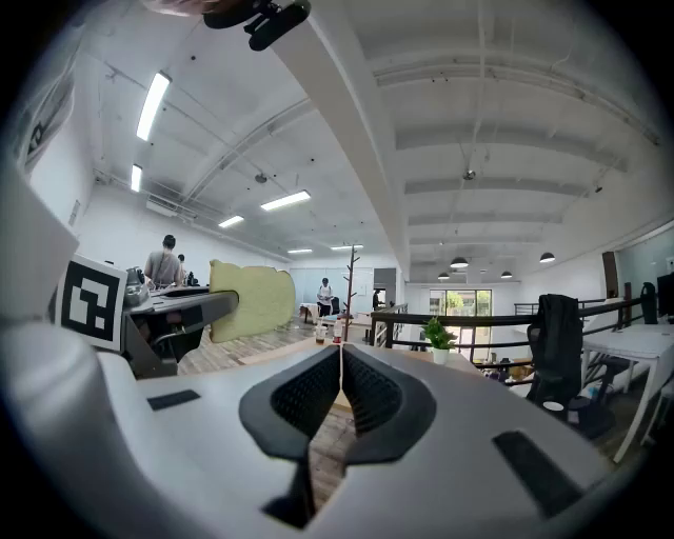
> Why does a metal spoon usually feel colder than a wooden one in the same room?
Metal conducts heat away from your hand faster than wood does.
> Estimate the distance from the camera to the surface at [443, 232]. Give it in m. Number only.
5.04
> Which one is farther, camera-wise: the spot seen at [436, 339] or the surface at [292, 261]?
surface at [292, 261]
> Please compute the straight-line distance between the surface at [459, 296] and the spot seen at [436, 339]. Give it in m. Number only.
7.58
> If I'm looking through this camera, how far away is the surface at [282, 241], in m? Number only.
6.94
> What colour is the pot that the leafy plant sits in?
The pot is white.
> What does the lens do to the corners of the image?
The corners are dark because the wide fisheye view fades to black there.
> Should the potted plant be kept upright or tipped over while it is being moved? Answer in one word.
Upright
